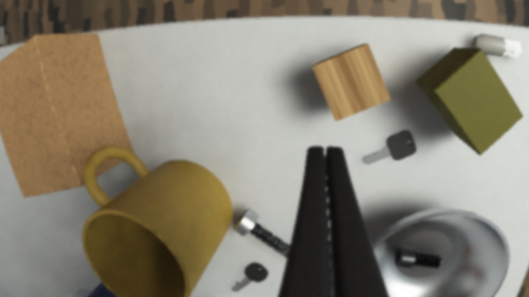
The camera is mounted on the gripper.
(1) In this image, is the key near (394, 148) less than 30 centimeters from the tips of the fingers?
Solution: yep
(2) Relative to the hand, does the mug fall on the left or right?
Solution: That's left.
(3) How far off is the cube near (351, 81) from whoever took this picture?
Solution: Approximately 20.0 centimeters.
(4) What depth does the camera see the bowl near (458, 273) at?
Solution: The depth is 24.7 centimeters.
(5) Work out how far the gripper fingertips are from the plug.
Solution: Distance is 16.9 centimeters.
